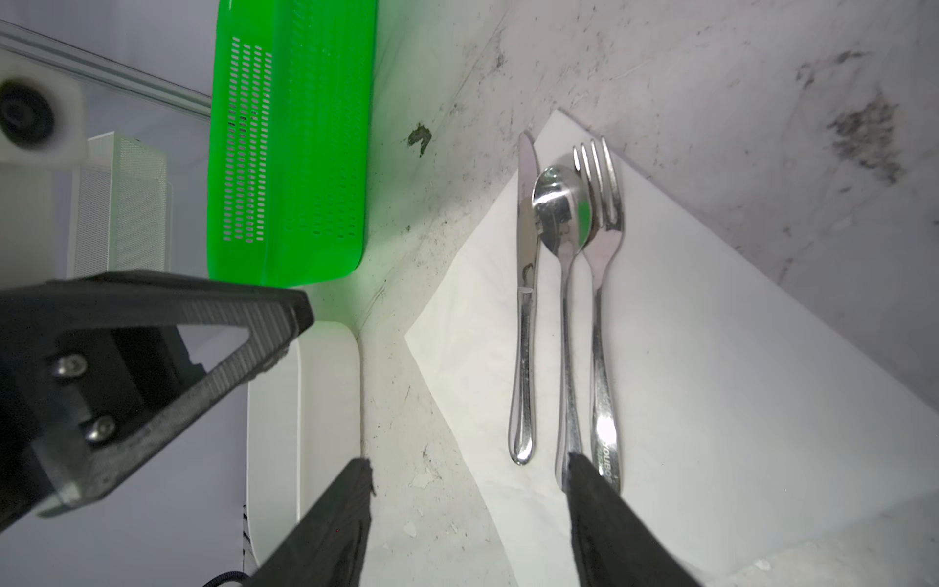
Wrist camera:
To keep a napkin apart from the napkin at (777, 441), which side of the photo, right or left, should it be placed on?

Left

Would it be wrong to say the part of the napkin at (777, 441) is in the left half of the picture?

Yes

